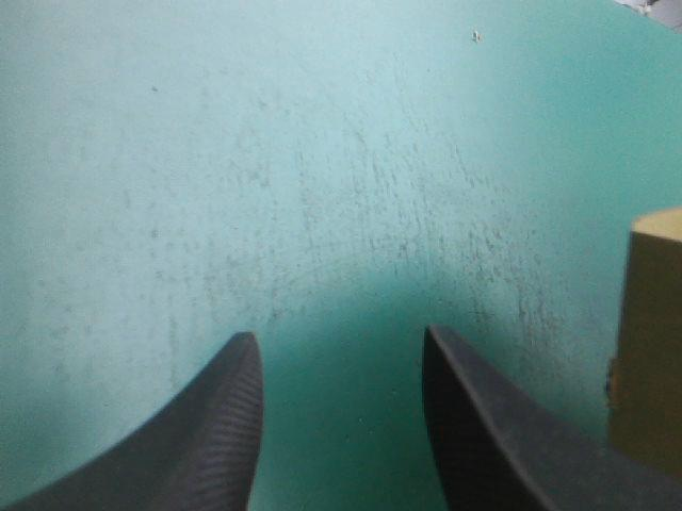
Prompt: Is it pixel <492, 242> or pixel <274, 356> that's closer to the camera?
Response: Pixel <274, 356>.

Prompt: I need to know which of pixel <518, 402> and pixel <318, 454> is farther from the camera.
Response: Pixel <318, 454>.

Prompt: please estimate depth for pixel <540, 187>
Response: Approximately 485 millimeters.

